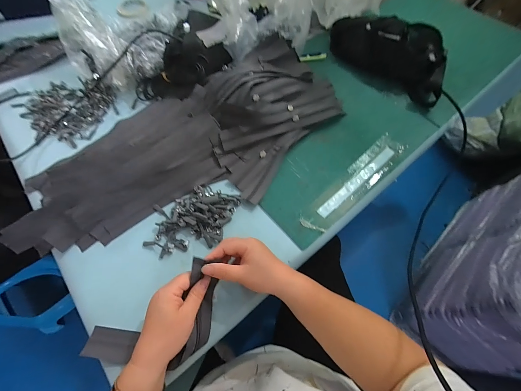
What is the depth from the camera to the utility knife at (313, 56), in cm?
61.9
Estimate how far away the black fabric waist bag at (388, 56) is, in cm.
58.2
